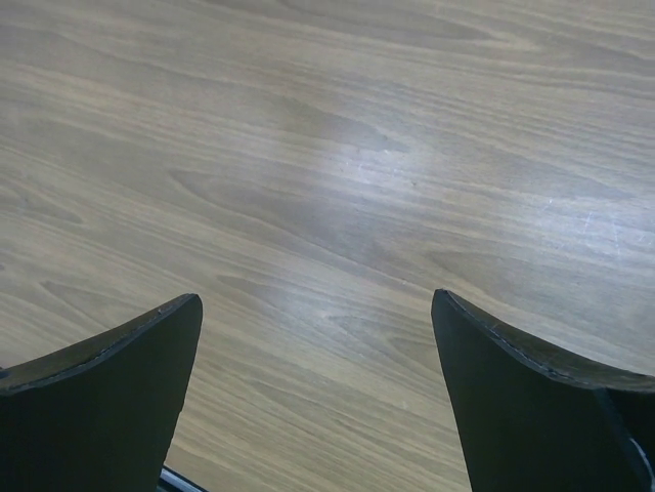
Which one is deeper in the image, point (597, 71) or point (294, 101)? Point (294, 101).
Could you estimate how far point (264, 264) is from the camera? 12.2 inches.
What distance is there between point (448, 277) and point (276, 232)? 5.1 inches.
